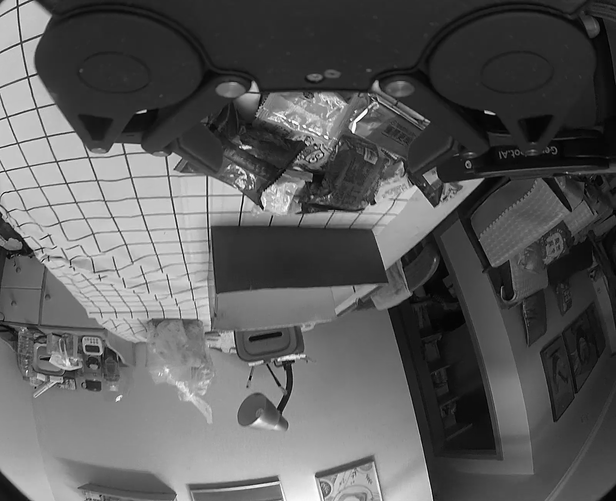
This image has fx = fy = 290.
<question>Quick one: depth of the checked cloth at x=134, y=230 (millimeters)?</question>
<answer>~366 millimetres</answer>
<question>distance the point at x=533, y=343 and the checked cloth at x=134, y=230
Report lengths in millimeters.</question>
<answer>~2581 millimetres</answer>
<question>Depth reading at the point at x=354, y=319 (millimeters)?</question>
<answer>~1385 millimetres</answer>
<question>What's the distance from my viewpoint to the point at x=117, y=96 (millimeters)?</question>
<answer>~50 millimetres</answer>
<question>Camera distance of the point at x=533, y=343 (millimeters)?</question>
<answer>~1695 millimetres</answer>
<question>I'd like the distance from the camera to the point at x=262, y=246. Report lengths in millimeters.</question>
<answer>~413 millimetres</answer>
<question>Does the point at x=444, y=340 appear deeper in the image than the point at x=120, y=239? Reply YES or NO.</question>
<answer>YES</answer>
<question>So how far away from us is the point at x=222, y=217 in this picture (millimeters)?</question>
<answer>~395 millimetres</answer>
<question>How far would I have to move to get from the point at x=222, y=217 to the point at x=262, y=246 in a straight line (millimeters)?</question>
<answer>~72 millimetres</answer>
